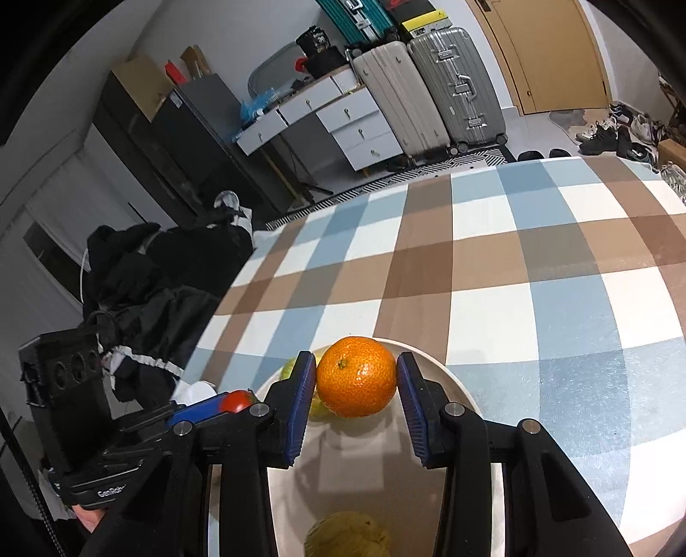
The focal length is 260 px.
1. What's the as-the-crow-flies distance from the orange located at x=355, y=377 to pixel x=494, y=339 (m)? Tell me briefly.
0.114m
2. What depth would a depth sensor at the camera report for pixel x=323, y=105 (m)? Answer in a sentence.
It's roughly 1.329m from the lens.
